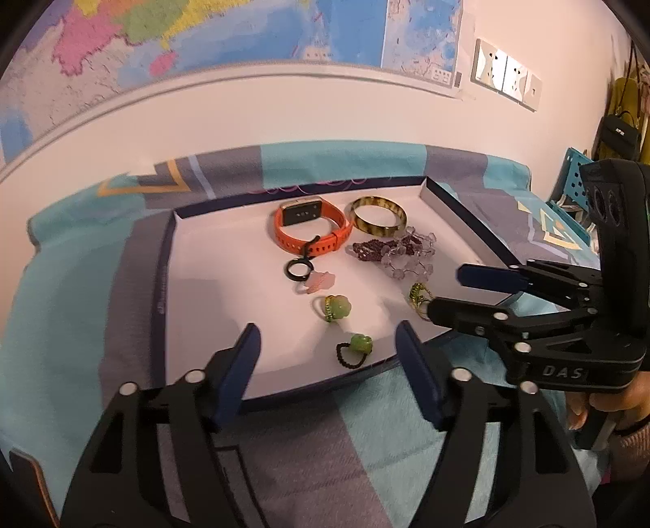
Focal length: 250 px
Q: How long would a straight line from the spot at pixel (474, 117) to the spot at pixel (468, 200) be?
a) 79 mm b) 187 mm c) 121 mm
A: b
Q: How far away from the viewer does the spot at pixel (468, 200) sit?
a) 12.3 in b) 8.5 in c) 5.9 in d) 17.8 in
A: a
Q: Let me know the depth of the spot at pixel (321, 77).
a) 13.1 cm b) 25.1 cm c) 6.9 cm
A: b
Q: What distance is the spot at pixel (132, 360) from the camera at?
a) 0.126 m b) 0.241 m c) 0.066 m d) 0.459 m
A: a
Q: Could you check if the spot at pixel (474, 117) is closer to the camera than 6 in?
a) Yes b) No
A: b
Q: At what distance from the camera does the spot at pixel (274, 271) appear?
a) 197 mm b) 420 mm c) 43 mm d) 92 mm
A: a
